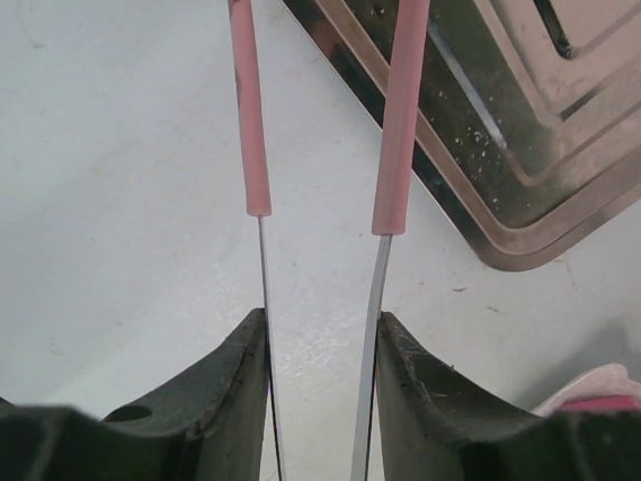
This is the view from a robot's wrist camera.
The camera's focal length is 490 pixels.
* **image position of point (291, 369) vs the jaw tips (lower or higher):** lower
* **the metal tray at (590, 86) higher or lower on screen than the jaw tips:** higher
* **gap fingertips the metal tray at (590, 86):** 0.184 m
